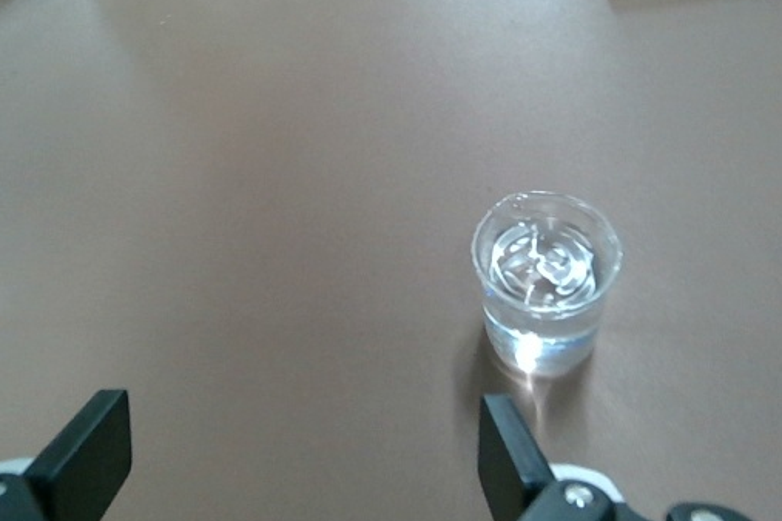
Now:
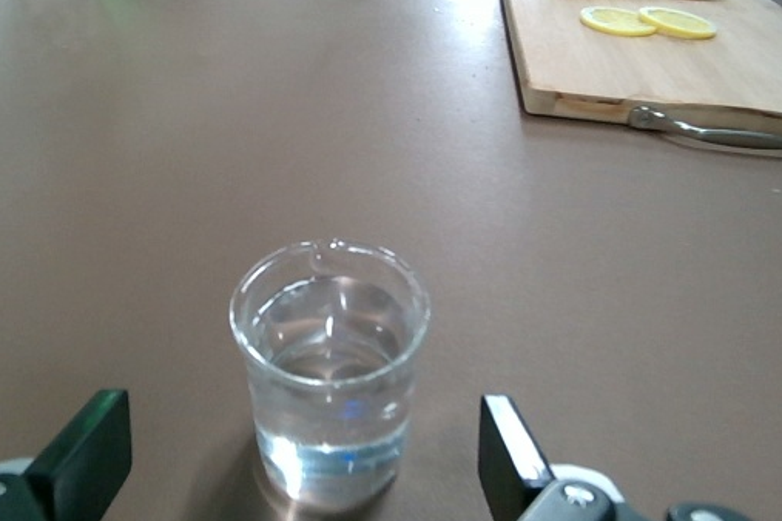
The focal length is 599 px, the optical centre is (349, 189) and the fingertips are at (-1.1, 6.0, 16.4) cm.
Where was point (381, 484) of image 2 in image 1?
[586, 352]
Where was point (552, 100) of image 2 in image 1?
out of view
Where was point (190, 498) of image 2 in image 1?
[455, 384]
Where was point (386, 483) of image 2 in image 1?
[589, 352]
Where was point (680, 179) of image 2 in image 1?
[775, 25]
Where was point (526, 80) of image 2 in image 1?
out of view
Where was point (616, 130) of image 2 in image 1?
out of view
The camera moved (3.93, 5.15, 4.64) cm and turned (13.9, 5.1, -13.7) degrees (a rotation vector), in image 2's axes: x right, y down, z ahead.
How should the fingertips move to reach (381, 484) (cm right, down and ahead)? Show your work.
In image 1: (586, 352)
Lens distortion: small
Corrected for the turn = (586, 352) rotated by (-13.9, -5.1, 13.7) degrees = (483, 566)
Parallax in x = 483 - 381 = 102 px
Pixels from centre = 483 - 349 = 134 px
Depth = (focal length * move right - pixels from centre * move ahead) / parallax = (599 * 3.93 - 134 * 4.64) / 102 = (2354.07 - 621.76) / 102 = 1732.31 / 102 = 17.0 cm
Right of the camera = (x - centre x) * depth / focal length = (381 - 349) * 17.0 / 599 = 0.9 cm
Down from the camera = (y - centre y) * depth / focal length = (484 - 189) * 17.0 / 599 = 8.4 cm
Offset = (right, down, depth) - fingertips = (0.9, 8.4, 17.0) - (-1.1, 6.0, 16.4) = (2.0, 2.4, 0.6) cm
Would the fingertips close on that exact spot? no
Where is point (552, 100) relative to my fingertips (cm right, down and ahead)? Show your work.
In image 1: out of view, so can't triangulate
Depth ≈ 35.4 cm
Right of the camera = (x - centre x) * depth / focal length = (552 - 349) * 35.4 / 599 = 12.0 cm
Down from the camera = (y - centre y) * depth / focal length = (100 - 189) * 35.4 / 599 = -5.3 cm
Offset = (right, down, depth) - fingertips = (12.0, -5.3, 35.4) - (-1.1, 6.0, 16.4) = (13.1, -11.3, 19.0) cm
Would the fingertips close on that exact spot? no
